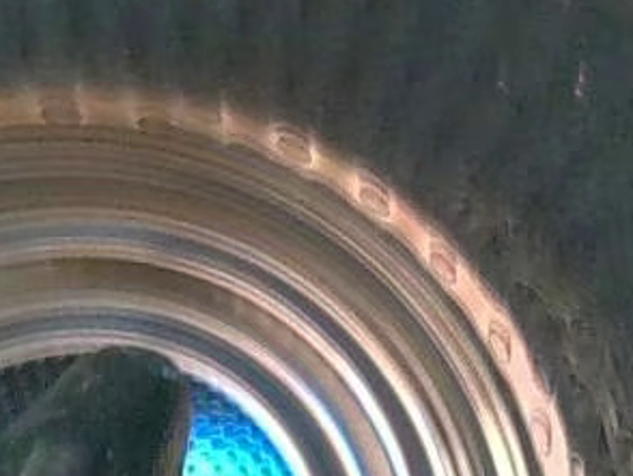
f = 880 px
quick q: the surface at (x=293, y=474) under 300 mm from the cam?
No.
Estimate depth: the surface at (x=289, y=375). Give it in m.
0.588 m.
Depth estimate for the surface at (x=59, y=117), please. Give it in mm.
561 mm.
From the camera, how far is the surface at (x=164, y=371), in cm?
9.2 cm.
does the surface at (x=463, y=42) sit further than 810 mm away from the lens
No.
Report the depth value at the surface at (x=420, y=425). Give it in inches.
21.9 in.
